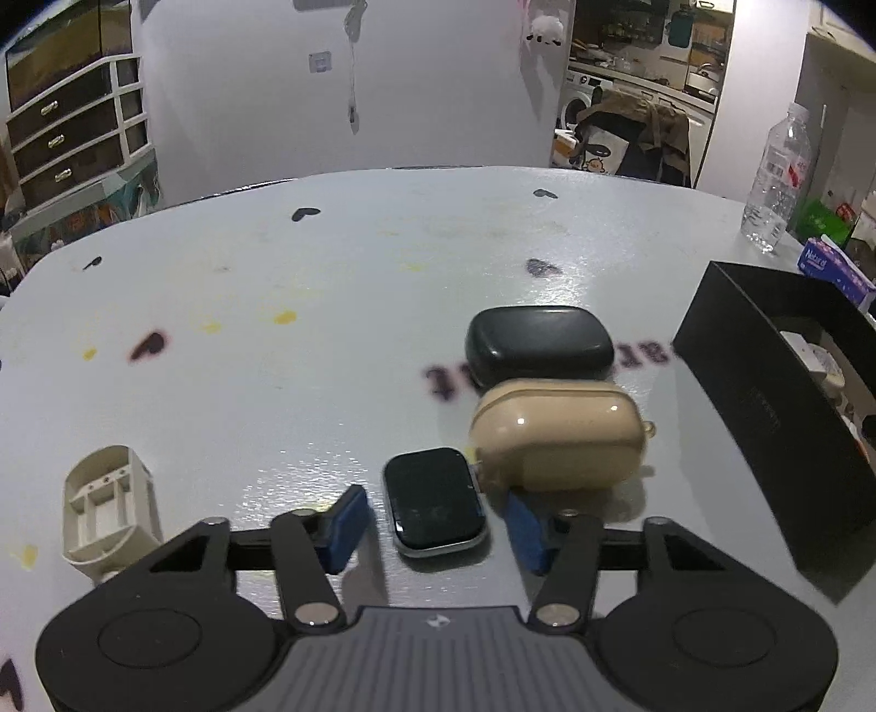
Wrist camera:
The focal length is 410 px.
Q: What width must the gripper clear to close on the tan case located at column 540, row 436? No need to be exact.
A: 4 cm
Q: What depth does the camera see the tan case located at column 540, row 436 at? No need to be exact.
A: 14 cm
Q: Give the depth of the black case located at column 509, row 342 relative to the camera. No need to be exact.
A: 19 cm
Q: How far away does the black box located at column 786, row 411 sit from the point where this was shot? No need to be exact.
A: 15 cm
